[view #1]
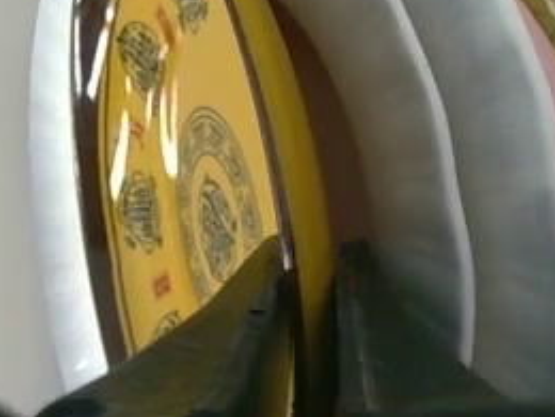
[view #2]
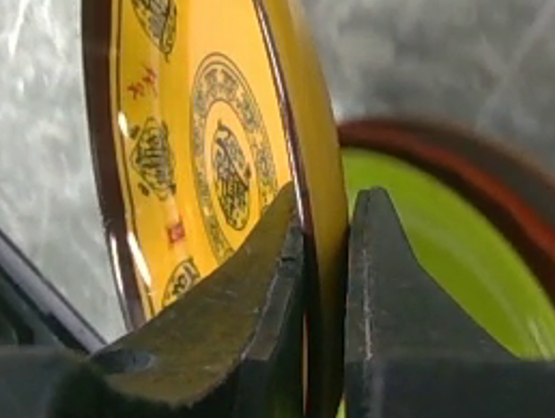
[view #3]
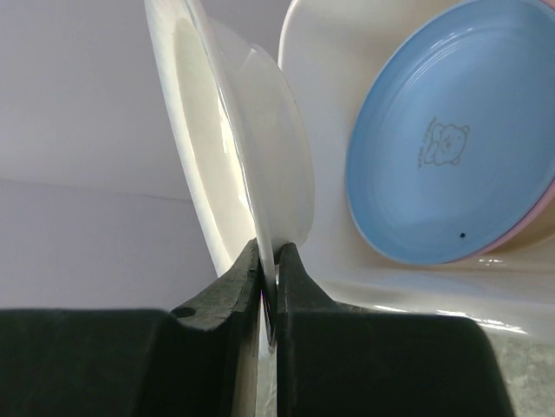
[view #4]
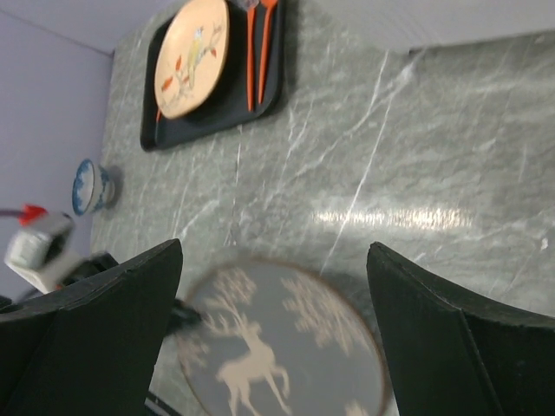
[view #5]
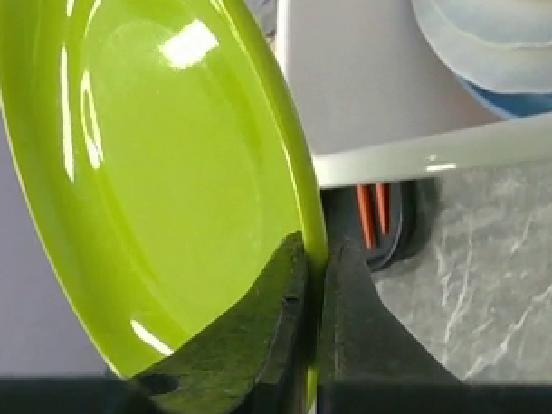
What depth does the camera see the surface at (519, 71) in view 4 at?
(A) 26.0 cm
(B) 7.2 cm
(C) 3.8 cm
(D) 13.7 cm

(A) 26.0 cm

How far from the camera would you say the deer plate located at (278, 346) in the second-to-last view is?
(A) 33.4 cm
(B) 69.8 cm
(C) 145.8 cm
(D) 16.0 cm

(A) 33.4 cm

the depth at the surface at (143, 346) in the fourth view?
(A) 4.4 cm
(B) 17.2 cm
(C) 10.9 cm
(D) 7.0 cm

(C) 10.9 cm

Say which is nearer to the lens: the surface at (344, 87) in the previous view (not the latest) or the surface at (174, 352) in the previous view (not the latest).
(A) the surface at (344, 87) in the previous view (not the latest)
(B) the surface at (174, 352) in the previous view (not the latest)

(A) the surface at (344, 87) in the previous view (not the latest)

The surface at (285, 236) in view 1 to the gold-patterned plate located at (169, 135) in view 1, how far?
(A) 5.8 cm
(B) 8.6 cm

(B) 8.6 cm

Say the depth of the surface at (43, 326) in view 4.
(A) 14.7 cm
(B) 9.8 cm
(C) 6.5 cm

(C) 6.5 cm

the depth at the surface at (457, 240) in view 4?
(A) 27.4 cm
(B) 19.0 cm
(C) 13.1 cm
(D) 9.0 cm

(A) 27.4 cm

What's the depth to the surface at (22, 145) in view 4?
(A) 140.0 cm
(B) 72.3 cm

(B) 72.3 cm

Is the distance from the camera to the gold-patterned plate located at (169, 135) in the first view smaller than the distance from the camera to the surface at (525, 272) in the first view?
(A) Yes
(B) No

(B) No

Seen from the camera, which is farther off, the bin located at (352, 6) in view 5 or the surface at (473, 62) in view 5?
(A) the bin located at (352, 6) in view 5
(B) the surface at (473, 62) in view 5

(A) the bin located at (352, 6) in view 5

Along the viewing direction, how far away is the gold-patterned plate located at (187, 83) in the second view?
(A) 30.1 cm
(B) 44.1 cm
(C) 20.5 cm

(C) 20.5 cm

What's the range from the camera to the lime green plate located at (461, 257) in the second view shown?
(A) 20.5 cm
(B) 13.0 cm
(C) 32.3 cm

(A) 20.5 cm

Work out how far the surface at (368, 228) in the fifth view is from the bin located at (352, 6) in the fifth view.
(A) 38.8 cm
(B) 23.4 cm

(B) 23.4 cm

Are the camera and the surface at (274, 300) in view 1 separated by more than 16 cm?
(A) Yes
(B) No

(B) No

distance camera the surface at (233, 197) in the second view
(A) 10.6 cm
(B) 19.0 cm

(B) 19.0 cm

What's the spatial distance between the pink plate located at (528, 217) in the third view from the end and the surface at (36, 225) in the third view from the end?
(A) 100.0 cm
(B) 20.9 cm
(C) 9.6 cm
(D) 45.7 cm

(A) 100.0 cm

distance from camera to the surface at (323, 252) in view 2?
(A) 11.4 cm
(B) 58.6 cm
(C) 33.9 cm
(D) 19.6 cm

(A) 11.4 cm

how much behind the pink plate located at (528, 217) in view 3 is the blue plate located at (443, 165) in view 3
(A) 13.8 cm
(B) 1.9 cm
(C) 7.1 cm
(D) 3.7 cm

(C) 7.1 cm

